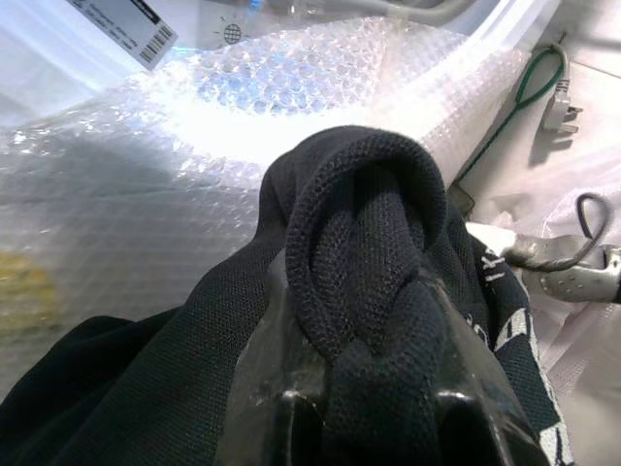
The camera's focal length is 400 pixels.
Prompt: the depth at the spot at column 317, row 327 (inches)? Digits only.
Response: 2.4

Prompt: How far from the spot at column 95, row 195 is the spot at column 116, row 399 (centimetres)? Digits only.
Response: 12.4

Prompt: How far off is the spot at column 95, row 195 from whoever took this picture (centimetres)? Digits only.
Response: 18.1

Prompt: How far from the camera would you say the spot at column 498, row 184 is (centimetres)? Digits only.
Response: 56.1

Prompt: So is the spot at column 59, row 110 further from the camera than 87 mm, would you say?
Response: yes

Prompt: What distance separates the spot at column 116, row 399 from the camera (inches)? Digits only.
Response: 3.4

